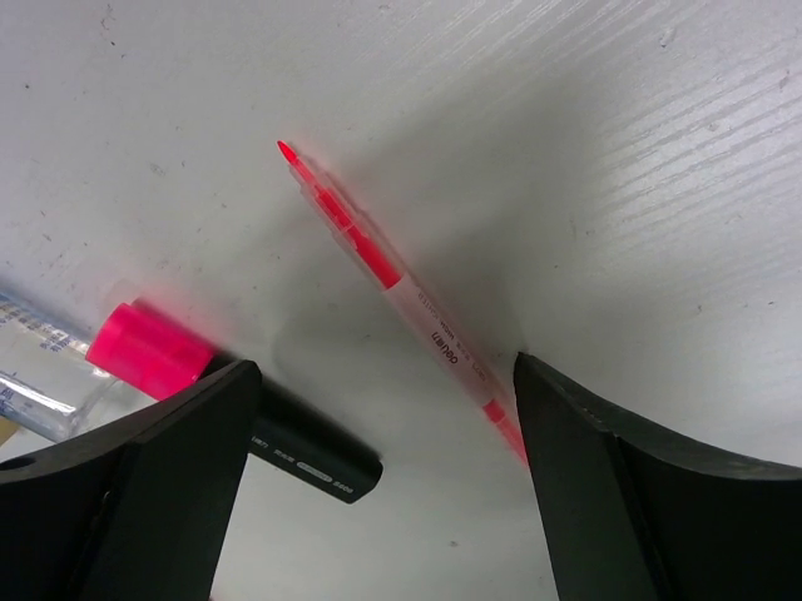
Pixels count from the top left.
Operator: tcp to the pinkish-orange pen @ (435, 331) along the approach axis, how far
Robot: roughly 0.6 cm
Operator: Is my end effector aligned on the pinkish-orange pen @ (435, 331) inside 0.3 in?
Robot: no
